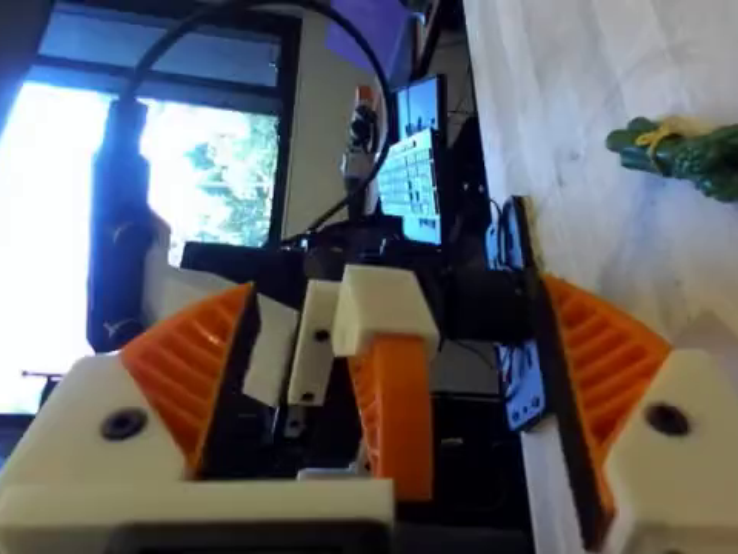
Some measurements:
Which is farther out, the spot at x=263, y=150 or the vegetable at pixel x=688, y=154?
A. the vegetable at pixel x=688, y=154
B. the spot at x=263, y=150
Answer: B
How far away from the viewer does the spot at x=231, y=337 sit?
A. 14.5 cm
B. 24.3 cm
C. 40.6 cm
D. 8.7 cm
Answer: A
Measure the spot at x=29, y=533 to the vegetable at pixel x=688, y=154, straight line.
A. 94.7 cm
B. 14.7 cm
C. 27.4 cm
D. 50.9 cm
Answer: C
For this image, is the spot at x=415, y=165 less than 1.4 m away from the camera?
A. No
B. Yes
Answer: B
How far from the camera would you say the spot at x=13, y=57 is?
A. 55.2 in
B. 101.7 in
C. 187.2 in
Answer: B
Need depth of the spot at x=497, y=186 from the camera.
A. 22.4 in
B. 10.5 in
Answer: A
